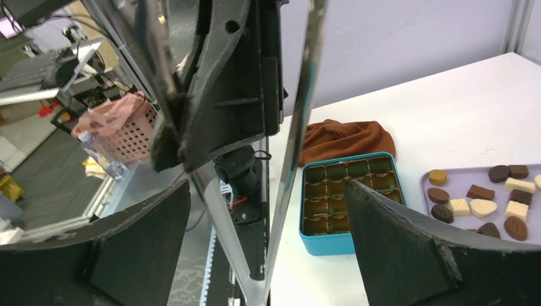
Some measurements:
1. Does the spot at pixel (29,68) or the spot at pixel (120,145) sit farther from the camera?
the spot at pixel (120,145)
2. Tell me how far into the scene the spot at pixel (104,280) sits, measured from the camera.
about 7.2 centimeters
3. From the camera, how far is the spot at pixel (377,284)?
about 10.4 centimeters
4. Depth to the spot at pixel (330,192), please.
about 53.9 centimeters
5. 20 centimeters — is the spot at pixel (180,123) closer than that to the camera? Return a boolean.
true
